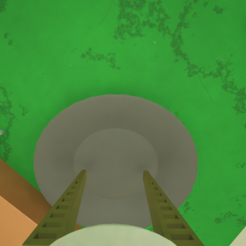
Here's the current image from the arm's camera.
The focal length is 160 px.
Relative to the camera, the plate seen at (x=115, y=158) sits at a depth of 159 mm.
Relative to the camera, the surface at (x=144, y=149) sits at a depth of 157 mm.
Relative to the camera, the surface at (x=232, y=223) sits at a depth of 203 mm.
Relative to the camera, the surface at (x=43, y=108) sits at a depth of 143 mm.
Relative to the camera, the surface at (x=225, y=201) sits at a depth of 190 mm.
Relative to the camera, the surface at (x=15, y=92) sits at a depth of 137 mm.
